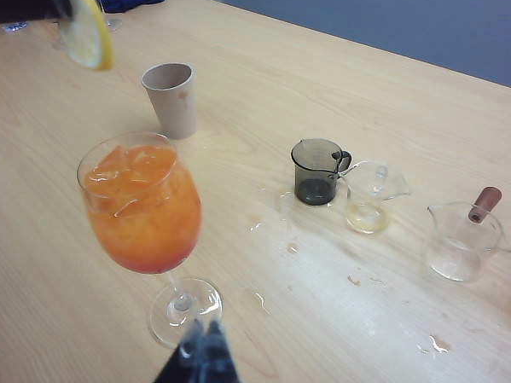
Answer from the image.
Say how the jaws should travel, in their own frame, to arrive at the yellow round near 84,27. -> 7.8 cm left, 4.1 cm up, 15.5 cm forward
